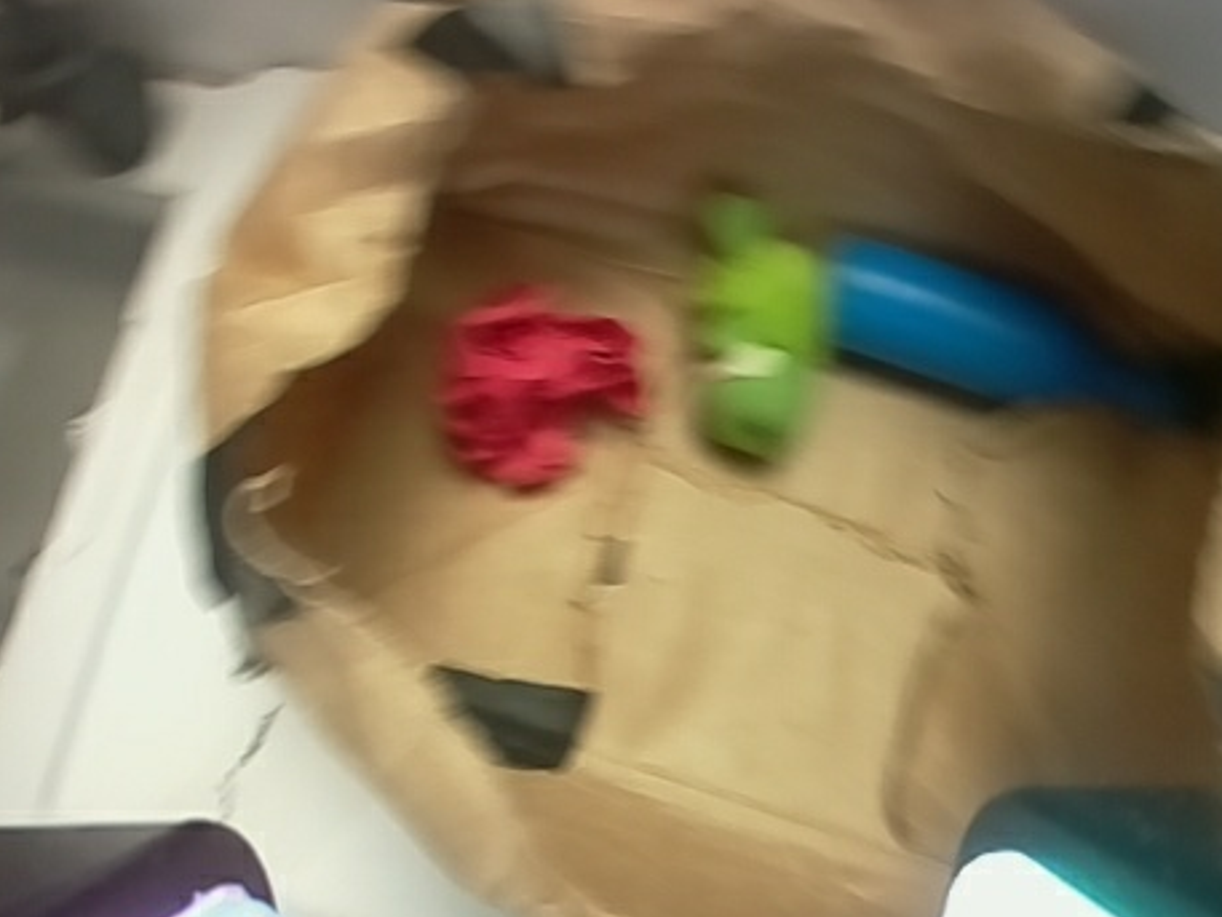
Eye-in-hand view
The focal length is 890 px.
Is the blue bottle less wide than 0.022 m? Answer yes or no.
No.
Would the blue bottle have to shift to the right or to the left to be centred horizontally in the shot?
Left.
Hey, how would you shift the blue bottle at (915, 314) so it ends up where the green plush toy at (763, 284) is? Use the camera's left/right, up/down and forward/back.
Left by 0.048 m, then up by 0.004 m, then back by 0.013 m.
